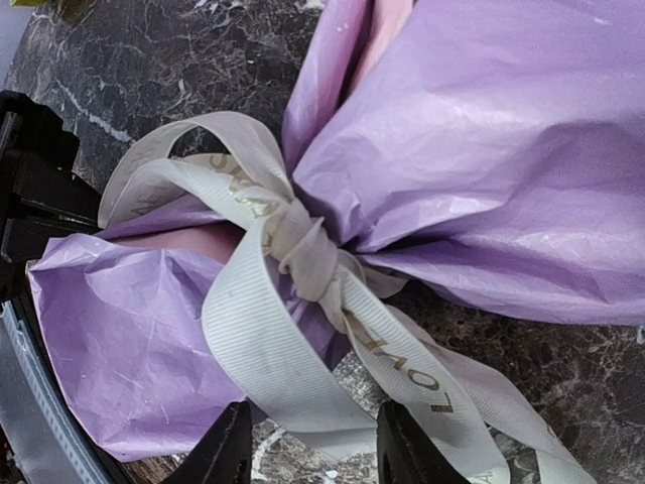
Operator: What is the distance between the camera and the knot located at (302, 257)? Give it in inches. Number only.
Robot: 3.1
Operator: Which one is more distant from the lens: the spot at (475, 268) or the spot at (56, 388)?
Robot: spot at (56, 388)
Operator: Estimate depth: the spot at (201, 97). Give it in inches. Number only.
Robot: 6.2
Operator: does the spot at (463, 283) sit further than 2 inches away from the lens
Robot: yes
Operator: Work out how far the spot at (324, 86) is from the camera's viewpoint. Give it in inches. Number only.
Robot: 3.4
